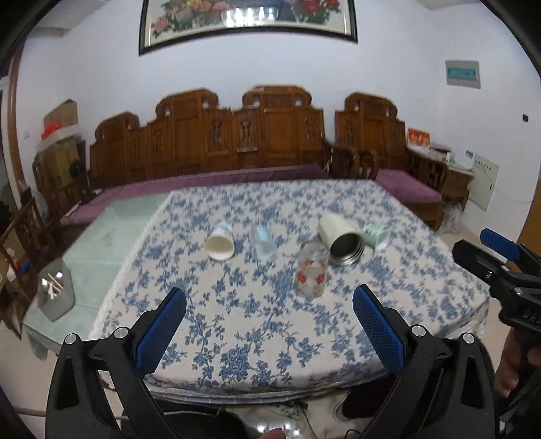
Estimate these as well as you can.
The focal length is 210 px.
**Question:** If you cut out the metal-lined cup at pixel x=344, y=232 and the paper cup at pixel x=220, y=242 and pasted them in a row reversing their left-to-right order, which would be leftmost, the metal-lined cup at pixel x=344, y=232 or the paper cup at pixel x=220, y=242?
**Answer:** the metal-lined cup

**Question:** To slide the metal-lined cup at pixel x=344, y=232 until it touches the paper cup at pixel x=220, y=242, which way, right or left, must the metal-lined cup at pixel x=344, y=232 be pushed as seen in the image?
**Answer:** left

